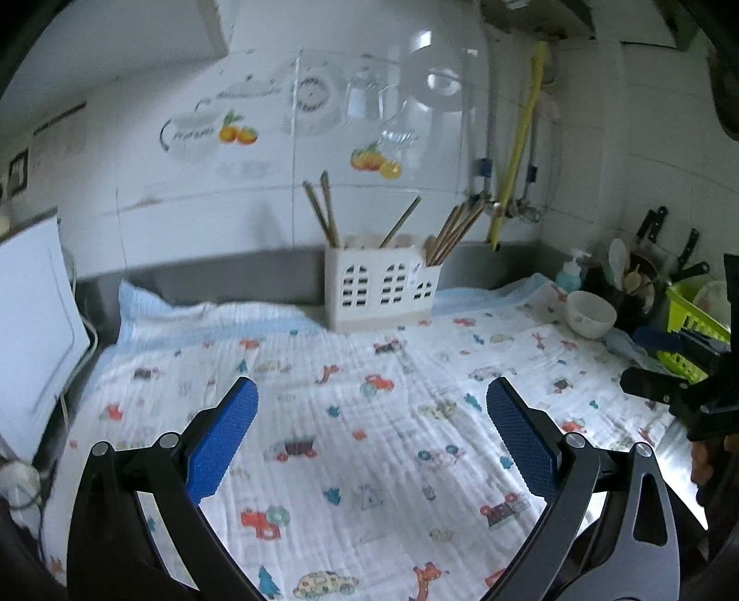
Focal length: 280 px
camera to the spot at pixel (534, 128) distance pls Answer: 49.6 cm
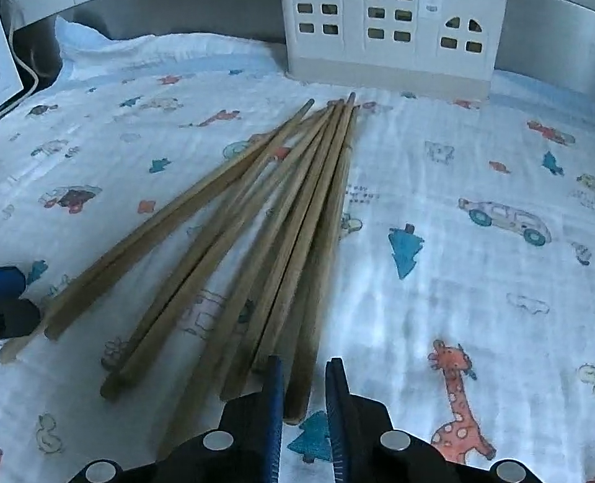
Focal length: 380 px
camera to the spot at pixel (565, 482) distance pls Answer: 9.0 cm
